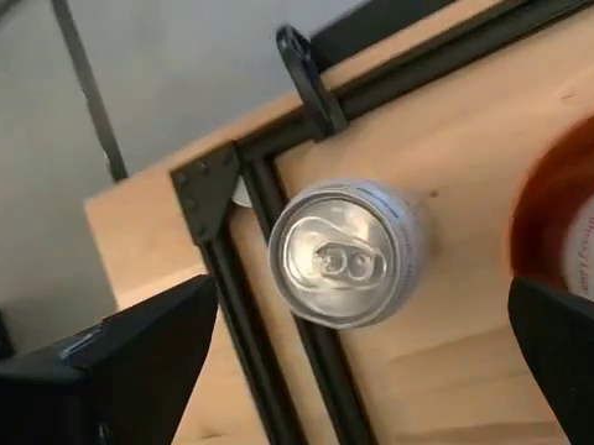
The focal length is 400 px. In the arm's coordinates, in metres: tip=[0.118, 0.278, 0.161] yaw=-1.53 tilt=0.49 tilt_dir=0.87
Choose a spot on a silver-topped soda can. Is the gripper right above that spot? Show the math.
Silver-topped soda can: pixel (345, 252)
Where the gripper would land: (378, 279)
Error right in the image ≈ -0.012 m
Error up in the image ≈ 0.008 m
Image right, in the arm's axes = (cos(yaw), sin(yaw)) = (cos(-1.53), sin(-1.53)) = (0.041, -0.999)
Image up, in the arm's axes = (-sin(yaw), cos(yaw)) = (0.999, 0.041)
Move = error right × image right + error up × image up = -0.012 × (0.041, -0.999) + 0.008 × (0.999, 0.041) = (0.008, 0.012) m
Goal = tip + move = (0.118, 0.278) + (0.008, 0.012) = (0.126, 0.290) m
Length of the move = √(0.008² + 0.012²) = 0.014 m
Lined up (within 0.02 m)? 0.014 < 0.02, so yes
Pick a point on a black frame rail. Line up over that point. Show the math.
Black frame rail: pixel (274, 370)
Where the gripper would land: (378, 279)
Error right in the image ≈ -0.110 m
Error up in the image ≈ -0.095 m
Image right, in the arm's axes = (cos(yaw), sin(yaw)) = (cos(-1.53), sin(-1.53)) = (0.041, -0.999)
Image up, in the arm's axes = (-sin(yaw), cos(yaw)) = (0.999, 0.041)
Move = error right × image right + error up × image up = -0.110 × (0.041, -0.999) + (-0.095) × (0.999, 0.041) = (-0.099, 0.106) m
Goal = tip + move = (0.118, 0.278) + (-0.099, 0.106) = (0.019, 0.384) m
Length of the move = √((-0.099)² + 0.106²) = 0.145 m
Lined up already (within 0.02 m)? 0.145 ≥ 0.02, so no
